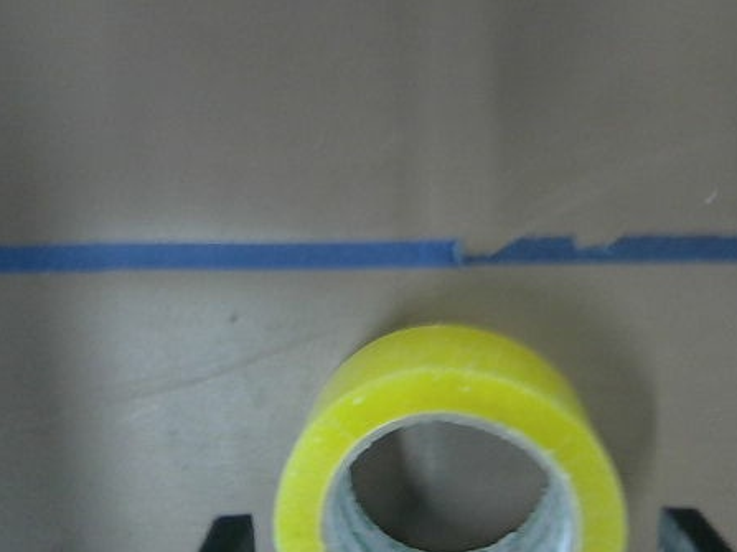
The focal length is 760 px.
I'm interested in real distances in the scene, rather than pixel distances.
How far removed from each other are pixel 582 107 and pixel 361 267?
96 millimetres

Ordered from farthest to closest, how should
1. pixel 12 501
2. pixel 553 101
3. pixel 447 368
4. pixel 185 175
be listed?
pixel 12 501 > pixel 185 175 > pixel 553 101 > pixel 447 368

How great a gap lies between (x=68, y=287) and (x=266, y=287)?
7.6 centimetres

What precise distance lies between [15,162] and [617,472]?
0.252m

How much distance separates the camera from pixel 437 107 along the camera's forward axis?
0.862ft

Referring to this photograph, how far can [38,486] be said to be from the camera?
12.33 inches

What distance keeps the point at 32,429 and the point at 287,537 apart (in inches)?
4.84

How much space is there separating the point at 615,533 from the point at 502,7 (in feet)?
0.572

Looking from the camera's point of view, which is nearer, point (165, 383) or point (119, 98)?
point (119, 98)

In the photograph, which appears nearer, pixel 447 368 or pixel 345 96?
pixel 447 368

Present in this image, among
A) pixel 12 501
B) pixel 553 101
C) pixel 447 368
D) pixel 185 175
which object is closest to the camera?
pixel 447 368

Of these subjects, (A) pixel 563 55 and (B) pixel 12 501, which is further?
(B) pixel 12 501

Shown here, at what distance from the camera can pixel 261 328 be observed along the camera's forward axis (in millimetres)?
288

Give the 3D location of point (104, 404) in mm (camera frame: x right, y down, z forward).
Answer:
(-102, 50, 302)

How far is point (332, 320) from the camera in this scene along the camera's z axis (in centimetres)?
28.4

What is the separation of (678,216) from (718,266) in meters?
0.023

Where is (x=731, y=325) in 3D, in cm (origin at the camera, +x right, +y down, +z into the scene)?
(13.0, 1.8, 26.8)

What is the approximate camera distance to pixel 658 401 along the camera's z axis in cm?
27.7

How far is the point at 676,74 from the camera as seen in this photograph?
0.251 m

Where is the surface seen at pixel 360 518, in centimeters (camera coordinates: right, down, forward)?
(-0.3, 9.3, 29.4)

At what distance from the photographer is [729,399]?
0.899 ft

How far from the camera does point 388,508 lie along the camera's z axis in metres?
0.300

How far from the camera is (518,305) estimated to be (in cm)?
27.5
